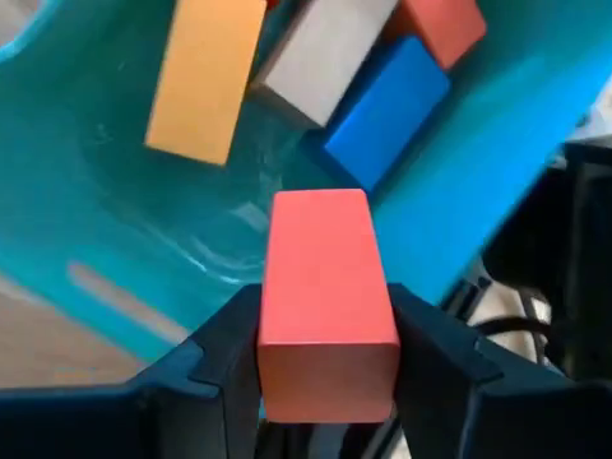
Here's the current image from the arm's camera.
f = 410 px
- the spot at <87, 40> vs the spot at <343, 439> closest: The spot at <87, 40>
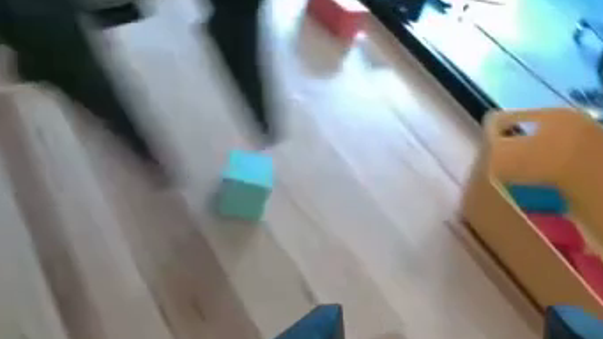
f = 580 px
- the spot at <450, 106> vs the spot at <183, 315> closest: The spot at <183, 315>
